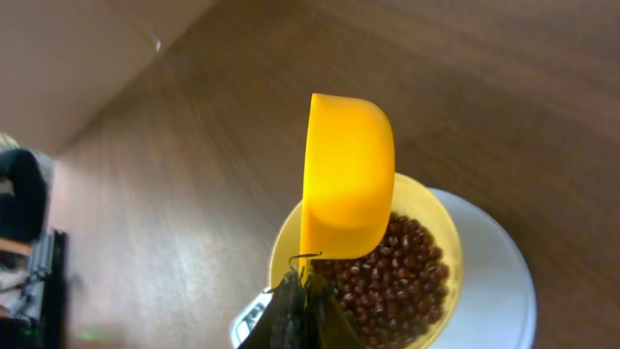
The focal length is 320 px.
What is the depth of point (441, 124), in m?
0.30
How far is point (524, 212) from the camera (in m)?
0.23
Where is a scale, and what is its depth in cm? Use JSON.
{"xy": [491, 324], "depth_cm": 17.6}
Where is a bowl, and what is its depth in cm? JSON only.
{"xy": [417, 204], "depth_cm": 20.4}
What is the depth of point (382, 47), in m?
0.41
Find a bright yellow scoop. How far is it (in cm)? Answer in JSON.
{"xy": [350, 145], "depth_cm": 11.4}
